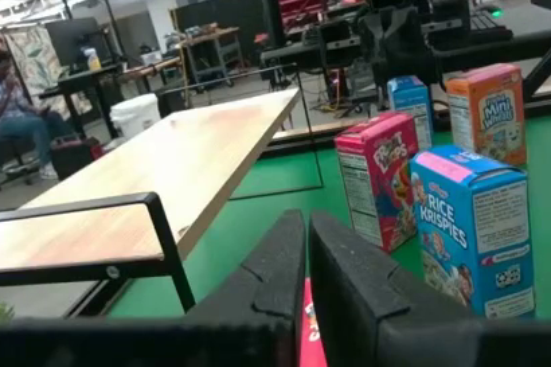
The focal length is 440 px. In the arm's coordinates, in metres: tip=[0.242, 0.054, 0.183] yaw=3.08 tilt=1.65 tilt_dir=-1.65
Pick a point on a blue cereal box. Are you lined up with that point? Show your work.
Blue cereal box: pixel (469, 188)
Where the gripper would land, going straight down: below the picture
Gap right in the picture ≈ 0.102 m
Gap up in the picture ≈ 0.156 m
Picture right, in the arm's axes = (cos(yaw), sin(yaw)) = (cos(3.08), sin(3.08)) = (-0.998, 0.062)
Picture up, in the arm's axes = (-sin(yaw), cos(yaw)) = (-0.062, -0.998)
Move = gap right × picture right + gap up × picture up = 0.102 × (-0.998, 0.062) + 0.156 × (-0.062, -0.998) = (-0.111, -0.149) m
Goal = tip + move = (0.242, 0.054) + (-0.111, -0.149) = (0.131, -0.095) m
Length of the move = √((-0.111)² + (-0.149)²) = 0.186 m
Lined up (within 0.02 m)? 0.186 ≥ 0.02, so no
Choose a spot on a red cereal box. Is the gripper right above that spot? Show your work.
Red cereal box: pixel (376, 145)
Where the gripper would land, going straight down: below the picture
Gap right in the picture ≈ 0.075 m
Gap up in the picture ≈ 0.291 m
Picture right, in the arm's axes = (cos(yaw), sin(yaw)) = (cos(3.08), sin(3.08)) = (-0.998, 0.062)
Picture up, in the arm's axes = (-sin(yaw), cos(yaw)) = (-0.062, -0.998)
Move = gap right × picture right + gap up × picture up = 0.075 × (-0.998, 0.062) + 0.291 × (-0.062, -0.998) = (-0.093, -0.286) m
Goal = tip + move = (0.242, 0.054) + (-0.093, -0.286) = (0.149, -0.232) m
Length of the move = √((-0.093)² + (-0.286)²) = 0.301 m
Lined up (within 0.02 m)? 0.301 ≥ 0.02, so no
